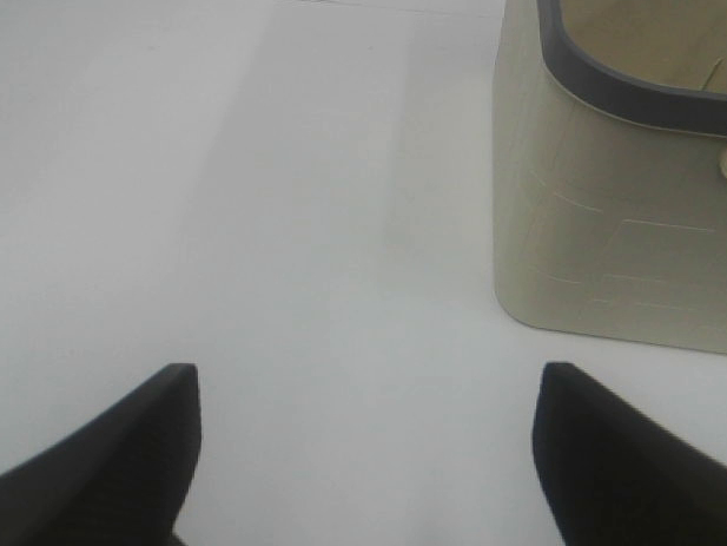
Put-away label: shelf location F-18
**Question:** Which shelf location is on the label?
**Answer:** F-18

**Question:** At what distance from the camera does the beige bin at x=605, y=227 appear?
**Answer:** 0.325m

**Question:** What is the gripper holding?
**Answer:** The gripper isn't holding anything.

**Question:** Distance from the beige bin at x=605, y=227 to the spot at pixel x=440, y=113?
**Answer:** 0.272m

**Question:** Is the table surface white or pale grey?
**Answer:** Yes, it is.

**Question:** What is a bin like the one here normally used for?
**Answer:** Holding or storing things

